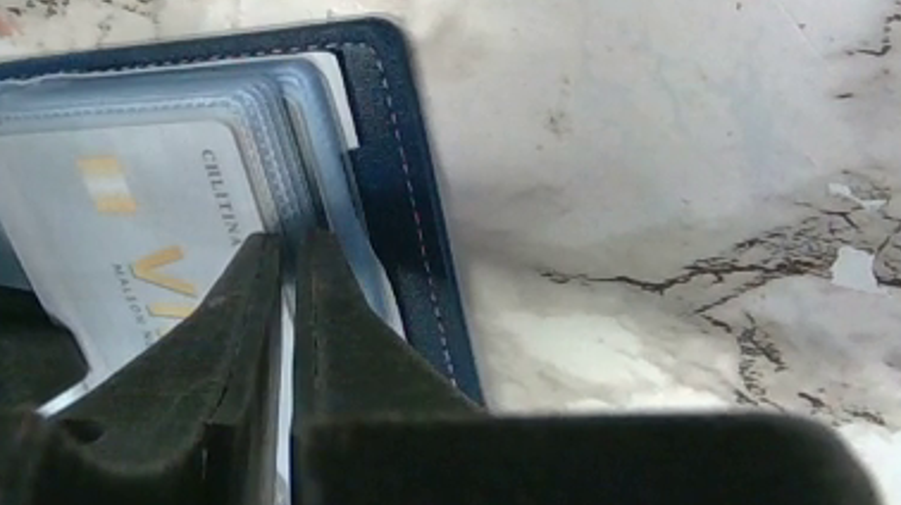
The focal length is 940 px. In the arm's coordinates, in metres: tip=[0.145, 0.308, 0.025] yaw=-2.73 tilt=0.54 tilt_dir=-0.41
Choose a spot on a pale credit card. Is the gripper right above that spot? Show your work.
Pale credit card: pixel (127, 220)
Going straight down, the gripper lands at: (327, 210)
Gap right in the picture: about -0.032 m
Gap up in the picture: about 0.000 m
Picture right, in the arm's axes = (cos(yaw), sin(yaw)) = (cos(-2.73), sin(-2.73)) = (-0.916, -0.400)
Picture up, in the arm's axes = (-sin(yaw), cos(yaw)) = (0.400, -0.916)
Move = gap right * picture right + gap up * picture up = -0.032 * (-0.916, -0.400) + 0.000 * (0.400, -0.916) = (0.029, 0.013) m
New position = tip + move = (0.145, 0.308) + (0.029, 0.013) = (0.174, 0.321) m
Length of the move = sqrt(0.029^2 + 0.013^2) = 0.032 m
Lined up (within 0.02 m)? 0.032 >= 0.02, so no
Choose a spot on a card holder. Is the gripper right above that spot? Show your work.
Card holder: pixel (392, 160)
Going straight down, the gripper lands at: (327, 210)
Gap right in the picture: about 0.013 m
Gap up in the picture: about 0.014 m
Picture right, in the arm's axes = (cos(yaw), sin(yaw)) = (cos(-2.73), sin(-2.73)) = (-0.916, -0.400)
Picture up, in the arm's axes = (-sin(yaw), cos(yaw)) = (0.400, -0.916)
Move = gap right * picture right + gap up * picture up = 0.013 * (-0.916, -0.400) + 0.014 * (0.400, -0.916) = (-0.006, -0.018) m
New position = tip + move = (0.145, 0.308) + (-0.006, -0.018) = (0.139, 0.290) m
Length of the move = sqrt((-0.006)^2 + (-0.018)^2) = 0.019 m
Lined up (within 0.02 m)? 0.019 < 0.02, so yes
